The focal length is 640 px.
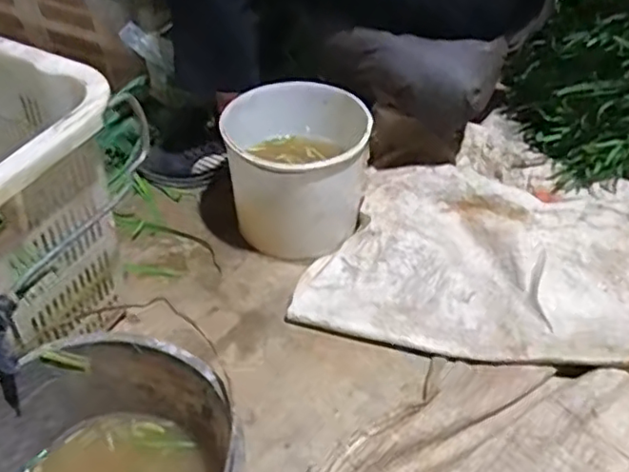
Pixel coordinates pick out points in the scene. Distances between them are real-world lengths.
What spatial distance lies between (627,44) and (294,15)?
533 millimetres

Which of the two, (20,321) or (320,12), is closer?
(20,321)

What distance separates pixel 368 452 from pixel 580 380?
0.31 meters

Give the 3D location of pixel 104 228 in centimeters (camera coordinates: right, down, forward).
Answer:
(-25.8, -0.9, 78.4)

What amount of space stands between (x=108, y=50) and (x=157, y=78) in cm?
10.3

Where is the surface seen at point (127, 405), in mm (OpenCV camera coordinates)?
(-201, 182, 686)

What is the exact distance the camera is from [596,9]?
3.512 ft

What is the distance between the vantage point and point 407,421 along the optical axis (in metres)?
0.78

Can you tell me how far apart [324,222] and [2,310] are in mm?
502

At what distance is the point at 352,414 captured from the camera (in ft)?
2.70

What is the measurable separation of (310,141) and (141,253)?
0.34 m

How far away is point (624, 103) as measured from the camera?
1.05 metres

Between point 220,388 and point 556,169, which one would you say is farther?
point 556,169

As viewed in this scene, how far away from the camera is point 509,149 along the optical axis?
3.829 feet

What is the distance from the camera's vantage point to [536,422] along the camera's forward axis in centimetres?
78.8

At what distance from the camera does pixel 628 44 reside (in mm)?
994

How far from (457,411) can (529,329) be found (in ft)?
0.57

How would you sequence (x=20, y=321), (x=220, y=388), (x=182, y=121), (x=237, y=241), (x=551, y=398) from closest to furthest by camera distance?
(x=220, y=388) < (x=20, y=321) < (x=551, y=398) < (x=237, y=241) < (x=182, y=121)

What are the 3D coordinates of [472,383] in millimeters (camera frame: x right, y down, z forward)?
(207, 193, 838)

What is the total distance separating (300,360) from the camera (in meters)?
0.89

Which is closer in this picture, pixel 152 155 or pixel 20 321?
pixel 20 321

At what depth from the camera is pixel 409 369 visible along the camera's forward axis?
2.888 ft

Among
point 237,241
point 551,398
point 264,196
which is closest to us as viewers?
point 551,398
